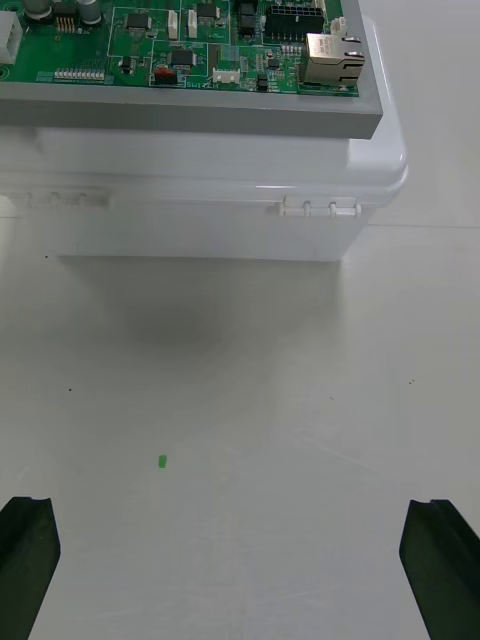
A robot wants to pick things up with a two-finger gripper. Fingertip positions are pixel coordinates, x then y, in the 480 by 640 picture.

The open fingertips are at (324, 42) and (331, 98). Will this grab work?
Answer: Yes

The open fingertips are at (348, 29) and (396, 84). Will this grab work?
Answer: No

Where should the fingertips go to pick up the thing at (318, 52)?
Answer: [[279, 56], [376, 82]]

